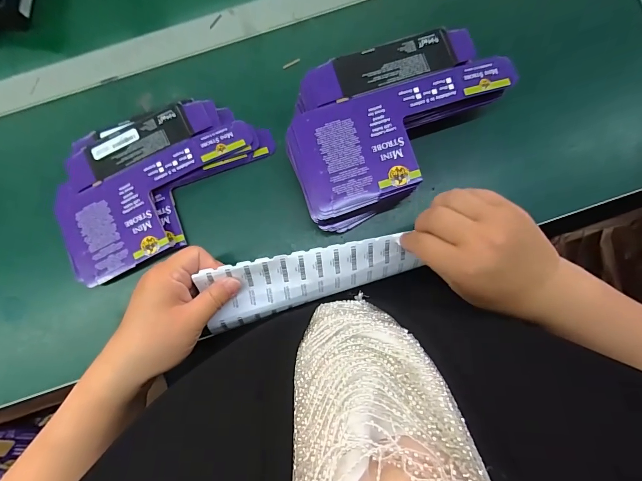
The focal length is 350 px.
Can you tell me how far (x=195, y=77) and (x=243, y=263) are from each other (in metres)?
0.232

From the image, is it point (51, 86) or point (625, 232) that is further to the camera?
point (625, 232)

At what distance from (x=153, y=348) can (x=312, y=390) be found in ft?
0.454

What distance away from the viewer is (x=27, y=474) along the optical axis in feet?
0.826

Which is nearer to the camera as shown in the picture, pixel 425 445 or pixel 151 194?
pixel 425 445

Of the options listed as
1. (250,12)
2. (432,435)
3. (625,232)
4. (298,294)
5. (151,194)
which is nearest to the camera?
(432,435)

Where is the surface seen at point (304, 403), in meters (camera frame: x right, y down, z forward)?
(-0.009, 0.094, 0.202)

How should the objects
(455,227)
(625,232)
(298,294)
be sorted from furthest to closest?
(625,232)
(298,294)
(455,227)

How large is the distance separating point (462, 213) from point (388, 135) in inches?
4.10

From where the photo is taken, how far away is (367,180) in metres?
0.311

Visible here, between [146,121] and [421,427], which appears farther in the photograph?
[146,121]

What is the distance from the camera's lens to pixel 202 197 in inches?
14.63

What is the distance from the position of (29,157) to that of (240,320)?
314mm

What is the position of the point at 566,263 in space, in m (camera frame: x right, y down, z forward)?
(0.186, 0.017, 0.264)

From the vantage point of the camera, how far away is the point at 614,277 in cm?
47.1

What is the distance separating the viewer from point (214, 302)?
0.292 meters

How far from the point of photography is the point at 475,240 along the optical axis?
246 millimetres

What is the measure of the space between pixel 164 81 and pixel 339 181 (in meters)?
0.239

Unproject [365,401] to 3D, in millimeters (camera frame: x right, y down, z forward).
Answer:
(25, 92, 198)

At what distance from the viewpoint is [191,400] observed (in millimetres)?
222

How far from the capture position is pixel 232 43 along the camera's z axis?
0.389 m

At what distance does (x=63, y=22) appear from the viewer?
437mm

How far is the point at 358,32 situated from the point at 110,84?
0.915ft
